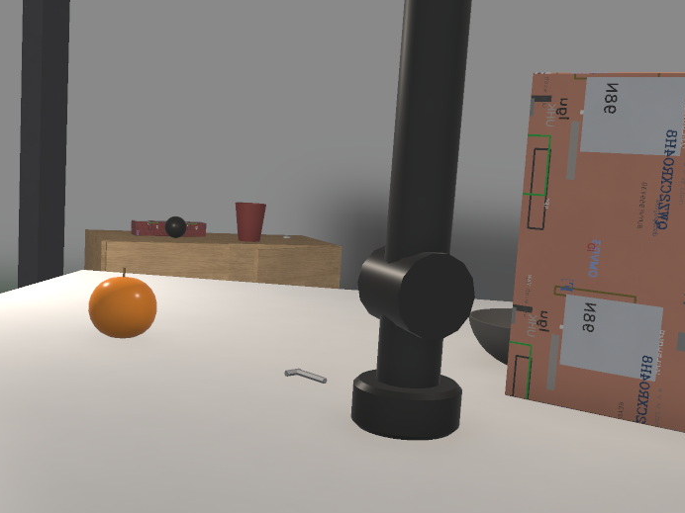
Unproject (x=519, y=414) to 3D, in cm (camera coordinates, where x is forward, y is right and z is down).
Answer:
(70.0, 14.5, 13.0)

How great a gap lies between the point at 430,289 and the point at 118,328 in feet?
1.295

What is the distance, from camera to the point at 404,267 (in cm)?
60.7

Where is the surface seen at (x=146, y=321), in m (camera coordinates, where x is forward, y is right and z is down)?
(0.884, -0.202, 0.067)

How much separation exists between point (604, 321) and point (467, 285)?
157 mm

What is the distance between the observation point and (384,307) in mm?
622

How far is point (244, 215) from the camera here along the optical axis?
7.366 feet

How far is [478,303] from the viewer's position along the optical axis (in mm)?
1294

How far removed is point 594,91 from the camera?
70.2 centimetres

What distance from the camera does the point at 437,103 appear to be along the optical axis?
1.983 feet

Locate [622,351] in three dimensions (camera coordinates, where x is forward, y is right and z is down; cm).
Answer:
(70.0, 23.0, 7.8)

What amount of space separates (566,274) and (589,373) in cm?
8.5

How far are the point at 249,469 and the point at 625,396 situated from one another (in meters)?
0.334

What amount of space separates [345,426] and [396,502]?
0.145 m

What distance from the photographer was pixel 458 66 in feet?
1.995

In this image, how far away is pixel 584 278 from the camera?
0.714 m

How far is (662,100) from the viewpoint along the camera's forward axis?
672 millimetres
